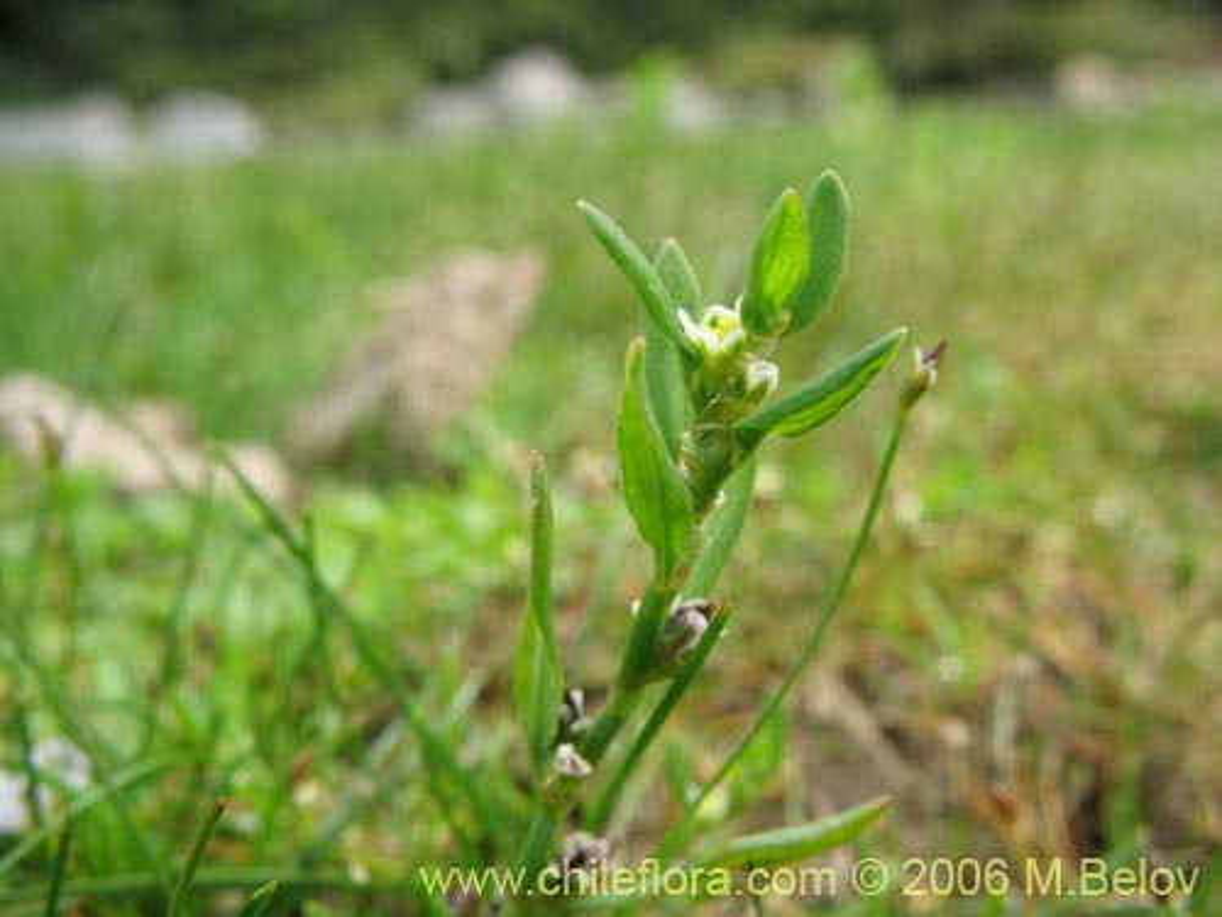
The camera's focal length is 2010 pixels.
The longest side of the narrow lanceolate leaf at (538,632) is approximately 1.8 centimetres.
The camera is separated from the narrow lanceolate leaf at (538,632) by 11.3 centimetres.
